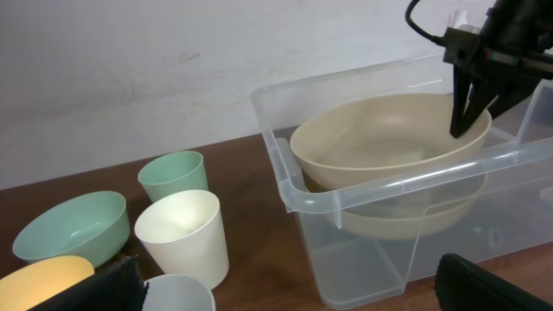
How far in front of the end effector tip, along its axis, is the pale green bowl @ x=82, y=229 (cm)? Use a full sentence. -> In the gripper's forward direction, the gap from the tips to the pale green bowl @ x=82, y=229 measures 26.2 cm.
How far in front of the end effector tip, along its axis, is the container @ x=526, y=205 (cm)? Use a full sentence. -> In the gripper's forward direction, the gap from the tips to the container @ x=526, y=205 measures 14.1 cm.
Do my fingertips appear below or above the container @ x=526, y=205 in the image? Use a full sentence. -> The fingertips appear below the container @ x=526, y=205 in the image.
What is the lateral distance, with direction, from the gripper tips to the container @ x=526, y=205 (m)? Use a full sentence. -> The lateral move that lines the hand up with the container @ x=526, y=205 is 0.194 m right.
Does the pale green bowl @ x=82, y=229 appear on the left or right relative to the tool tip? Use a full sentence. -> The pale green bowl @ x=82, y=229 lies to the gripper's left.
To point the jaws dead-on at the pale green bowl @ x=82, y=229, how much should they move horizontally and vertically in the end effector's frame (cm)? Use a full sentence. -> The in-plane displacement from the gripper axis to the pale green bowl @ x=82, y=229 amounts to 28.7 cm left and 19.1 cm down.
